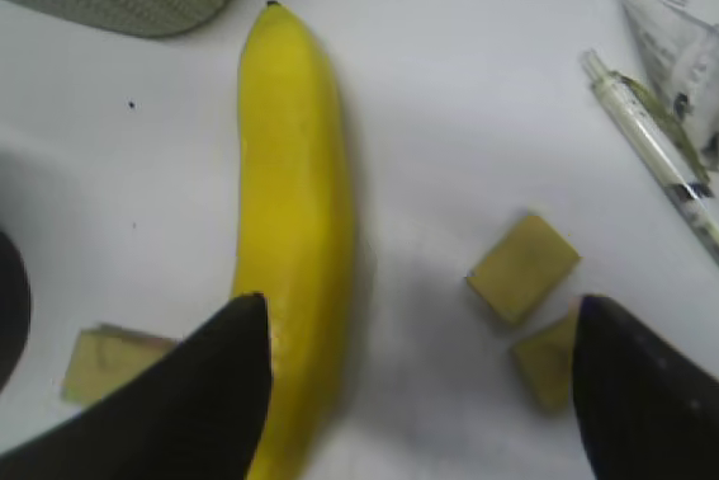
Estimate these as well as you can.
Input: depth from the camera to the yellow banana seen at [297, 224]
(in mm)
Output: About 180 millimetres from the camera.
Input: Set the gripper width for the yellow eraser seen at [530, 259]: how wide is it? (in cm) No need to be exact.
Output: That'd be about 2 centimetres.
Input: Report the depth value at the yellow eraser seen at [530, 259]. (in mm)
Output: Looks like 199 millimetres.
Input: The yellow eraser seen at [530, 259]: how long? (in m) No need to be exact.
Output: About 0.03 metres, I think.
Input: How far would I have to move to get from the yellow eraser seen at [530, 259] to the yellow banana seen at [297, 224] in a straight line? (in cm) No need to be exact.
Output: About 8 centimetres apart.
